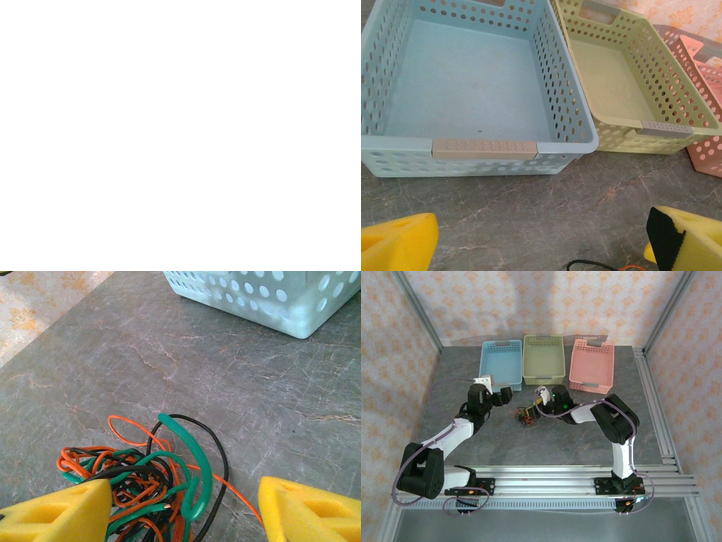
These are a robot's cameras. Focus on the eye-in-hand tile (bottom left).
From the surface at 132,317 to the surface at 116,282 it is 18 cm.
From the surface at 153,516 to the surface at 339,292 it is 18 cm.
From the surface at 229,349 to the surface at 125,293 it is 27 cm.
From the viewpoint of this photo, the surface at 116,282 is 44 cm away.
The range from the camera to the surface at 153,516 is 12 cm.
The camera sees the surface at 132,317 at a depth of 31 cm.
